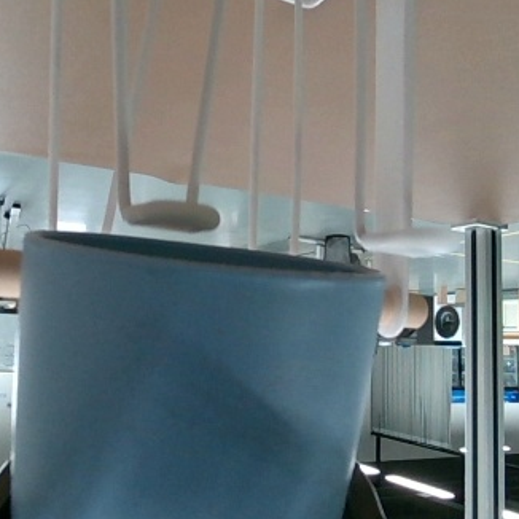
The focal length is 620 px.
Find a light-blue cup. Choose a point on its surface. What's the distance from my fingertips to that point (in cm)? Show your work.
Where the fingertips would meet: pixel (184, 480), depth ~ 16.4 cm
Light-blue cup: pixel (188, 430), depth ~ 9.7 cm
Forward = object depth - fingertip depth = 9.7 - 16.4 = -6.7 cm
Right of the fingertips ~ 0.5 cm
Down from the fingertips ~ -3.3 cm
Straight-line distance = sqrt(forward**2 + right**2 + down**2) = sqrt((-6.7)**2 + 0.5**2 + (-3.3)**2) = 7.5 cm
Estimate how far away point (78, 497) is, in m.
0.103
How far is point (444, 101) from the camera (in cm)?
44.7
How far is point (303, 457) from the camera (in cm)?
10.4
